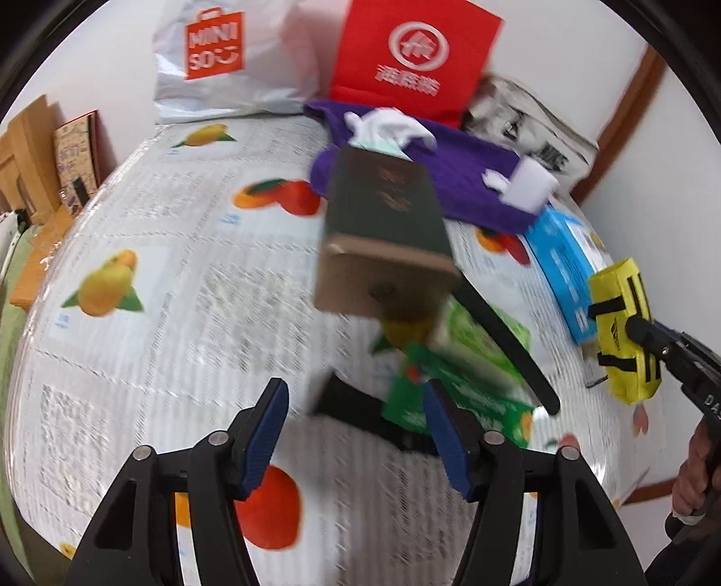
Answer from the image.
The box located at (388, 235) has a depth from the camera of 14.5 centimetres.
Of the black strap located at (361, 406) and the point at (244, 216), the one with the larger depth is the point at (244, 216).
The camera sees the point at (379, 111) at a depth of 29.4 centimetres.
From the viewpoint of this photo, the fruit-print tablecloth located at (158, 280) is 16.3 centimetres away.
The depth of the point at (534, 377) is 16.1 centimetres.
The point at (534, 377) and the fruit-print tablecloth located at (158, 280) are 27.7 centimetres apart.
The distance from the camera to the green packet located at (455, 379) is 16.9 centimetres.
